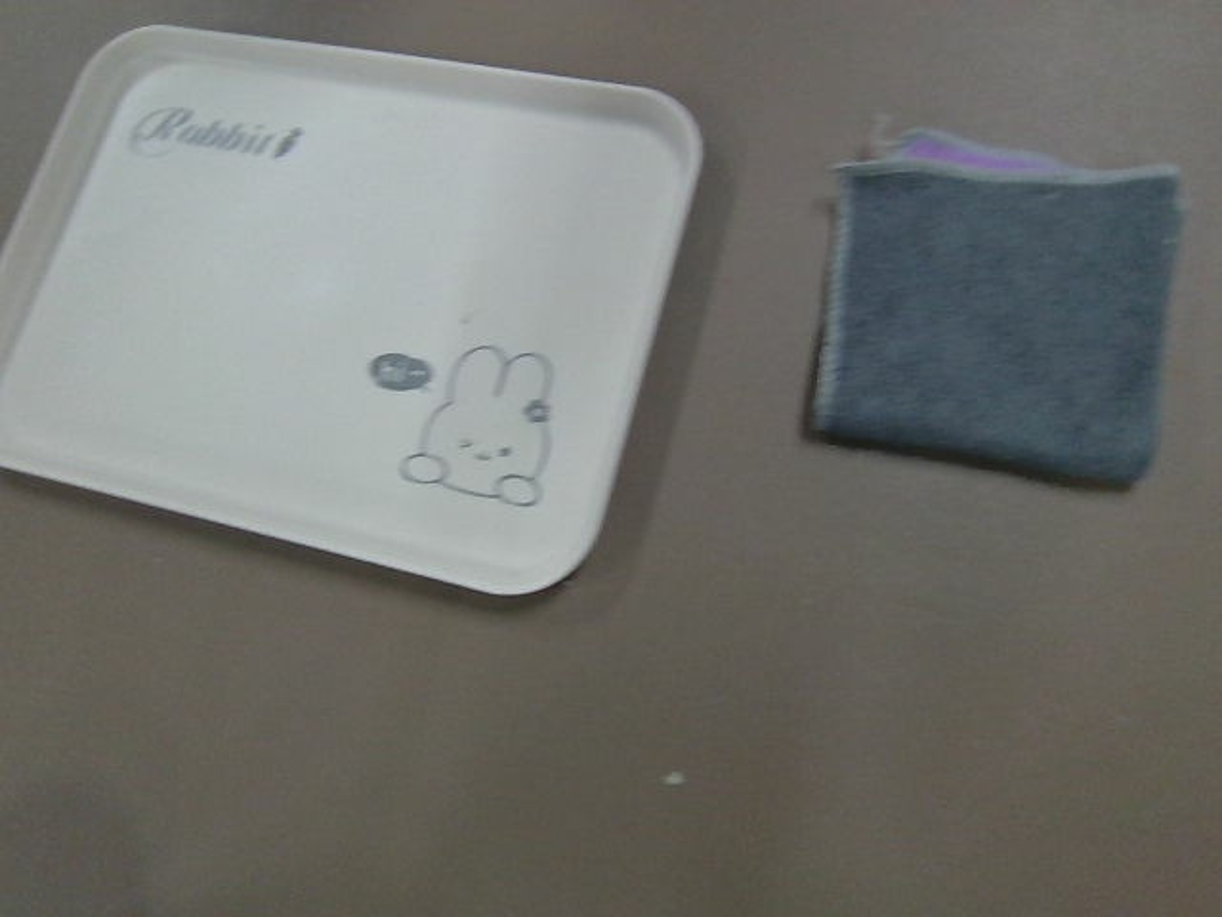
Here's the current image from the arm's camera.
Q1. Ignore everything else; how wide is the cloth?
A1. 123mm

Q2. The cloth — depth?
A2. 336mm

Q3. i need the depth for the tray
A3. 399mm

